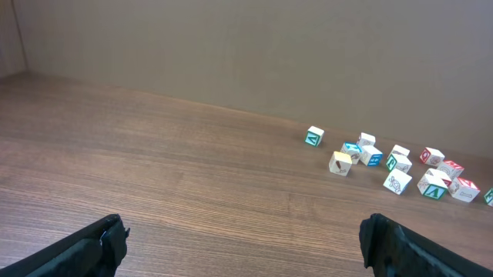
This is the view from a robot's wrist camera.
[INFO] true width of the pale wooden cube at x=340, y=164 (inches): 1.4
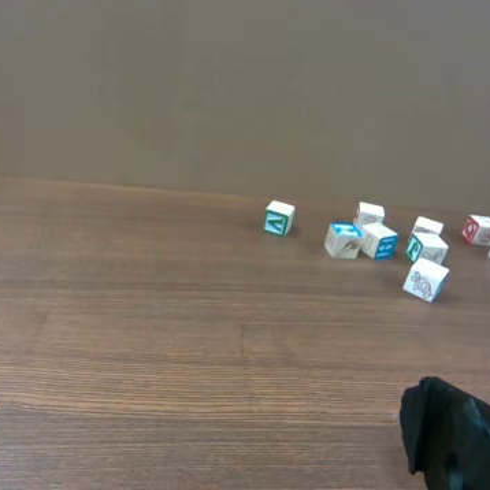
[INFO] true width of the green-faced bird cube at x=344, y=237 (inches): 1.5
